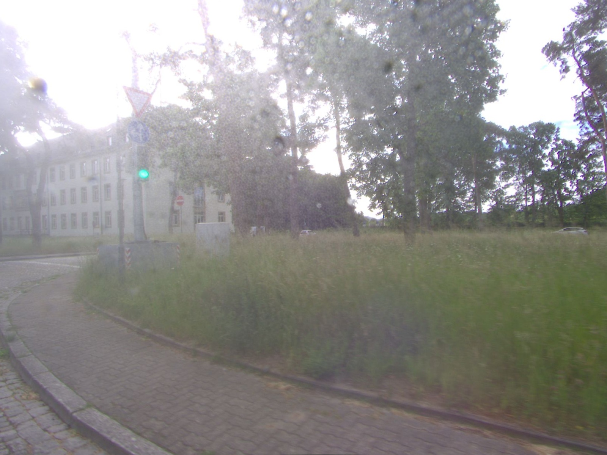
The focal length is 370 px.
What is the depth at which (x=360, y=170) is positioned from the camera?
18.9 m

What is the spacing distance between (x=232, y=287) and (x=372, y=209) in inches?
678

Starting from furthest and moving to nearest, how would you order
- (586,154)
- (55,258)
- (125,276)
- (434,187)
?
1. (586,154)
2. (55,258)
3. (434,187)
4. (125,276)

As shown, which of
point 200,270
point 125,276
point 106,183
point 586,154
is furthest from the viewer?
point 106,183

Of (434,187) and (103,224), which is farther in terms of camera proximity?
(103,224)

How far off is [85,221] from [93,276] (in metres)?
53.2

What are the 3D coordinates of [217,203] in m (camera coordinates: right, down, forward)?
(-12.75, -3.48, 56.73)

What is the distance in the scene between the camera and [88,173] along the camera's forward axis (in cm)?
5442

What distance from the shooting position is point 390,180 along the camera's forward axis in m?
18.8

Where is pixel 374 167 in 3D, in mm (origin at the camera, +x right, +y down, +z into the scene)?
(3557, -2880, 18410)

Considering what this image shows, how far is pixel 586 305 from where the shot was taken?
327cm

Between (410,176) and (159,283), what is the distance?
1430 centimetres

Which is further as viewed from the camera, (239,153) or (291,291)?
(239,153)

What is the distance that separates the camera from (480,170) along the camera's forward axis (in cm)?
4095

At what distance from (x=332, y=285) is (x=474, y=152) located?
54.5 ft

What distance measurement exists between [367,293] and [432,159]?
15667 mm

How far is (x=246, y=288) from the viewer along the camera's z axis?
4.86 m

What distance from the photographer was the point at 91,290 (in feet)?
26.2

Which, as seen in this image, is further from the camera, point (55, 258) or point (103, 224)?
point (103, 224)

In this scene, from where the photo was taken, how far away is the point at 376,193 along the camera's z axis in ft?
62.1

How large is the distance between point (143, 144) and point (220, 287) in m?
6.18

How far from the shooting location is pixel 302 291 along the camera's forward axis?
4.75 meters

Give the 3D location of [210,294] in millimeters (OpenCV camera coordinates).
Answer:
(-1285, 893, 5253)
